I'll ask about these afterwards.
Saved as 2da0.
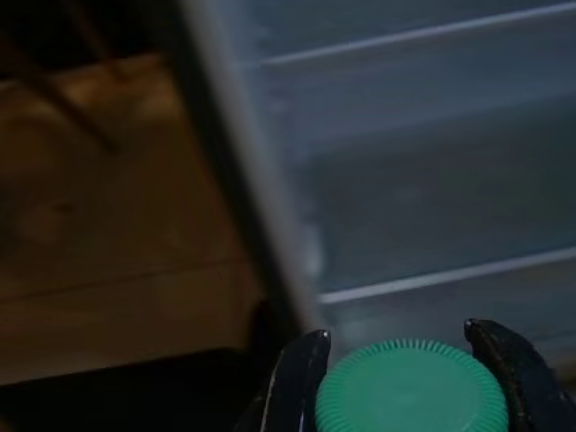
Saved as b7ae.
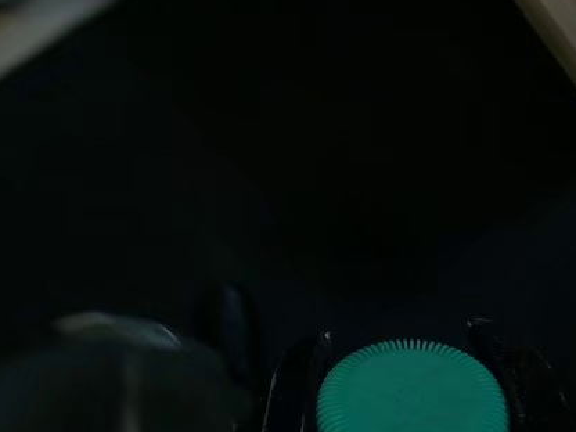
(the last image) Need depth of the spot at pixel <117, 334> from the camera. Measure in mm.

299

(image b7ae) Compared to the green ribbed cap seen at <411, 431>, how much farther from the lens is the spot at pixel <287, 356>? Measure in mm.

23

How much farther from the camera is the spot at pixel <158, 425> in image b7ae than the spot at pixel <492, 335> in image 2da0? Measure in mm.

181

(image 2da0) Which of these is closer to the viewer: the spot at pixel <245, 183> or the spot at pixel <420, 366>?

spot at pixel <420, 366>

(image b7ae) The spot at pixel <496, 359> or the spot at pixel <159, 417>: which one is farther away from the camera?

spot at pixel <159, 417>

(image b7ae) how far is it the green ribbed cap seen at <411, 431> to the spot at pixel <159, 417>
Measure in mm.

231

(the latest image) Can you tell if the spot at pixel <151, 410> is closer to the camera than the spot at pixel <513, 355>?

No.

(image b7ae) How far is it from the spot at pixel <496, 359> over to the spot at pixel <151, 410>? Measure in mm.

226

